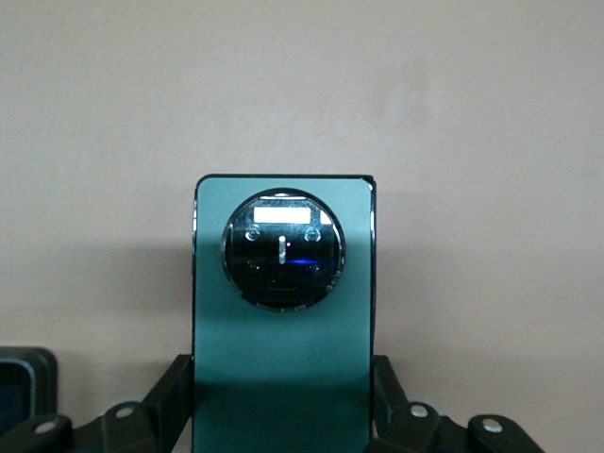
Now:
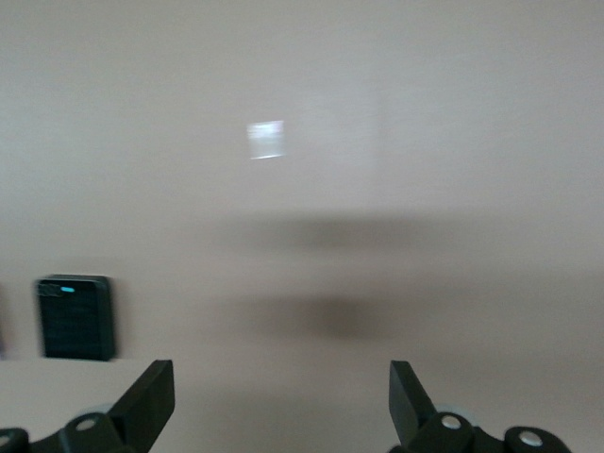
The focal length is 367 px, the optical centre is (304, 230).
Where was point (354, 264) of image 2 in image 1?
[552, 328]
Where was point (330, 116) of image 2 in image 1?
[531, 67]
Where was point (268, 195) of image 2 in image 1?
[412, 201]
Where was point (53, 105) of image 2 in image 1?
out of view
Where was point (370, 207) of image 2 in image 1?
[585, 227]
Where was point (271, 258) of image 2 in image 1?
[408, 318]
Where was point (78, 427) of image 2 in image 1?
on the gripper
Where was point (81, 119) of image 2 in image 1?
[30, 24]
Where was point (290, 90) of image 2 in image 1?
[465, 13]
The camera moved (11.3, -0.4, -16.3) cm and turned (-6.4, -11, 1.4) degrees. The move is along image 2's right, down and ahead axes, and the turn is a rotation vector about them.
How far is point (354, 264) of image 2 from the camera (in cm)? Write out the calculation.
Same point in image 1: (552, 328)
Lens distortion: small
Without the rotation = (552, 328) rotated by (6.4, 11, -1.4) degrees = (665, 290)
Parallax in x = 665 - 354 = 311 px
Pixels from centre = 665 - 304 = 361 px
Depth = (focal length × move right - pixels from centre × move ahead) / parallax = (367 × 11.3 - 361 × (-16.3)) / 311 = (4147.1 - (-5884.3)) / 311 = 10031.4 / 311 = 32.3 cm
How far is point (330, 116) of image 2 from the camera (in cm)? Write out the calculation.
Same point in image 1: (531, 67)
Lens distortion: small
Without the rotation = (531, 67) rotated by (6.4, 11, -1.4) degrees = (658, -25)
Parallax in x = 658 - 330 = 328 px
Pixels from centre = 658 - 304 = 354 px
Depth = (focal length × move right - pixels from centre × move ahead) / parallax = (367 × 11.3 - 354 × (-16.3)) / 328 = (4147.1 - (-5770.2)) / 328 = 9917.3 / 328 = 30.2 cm
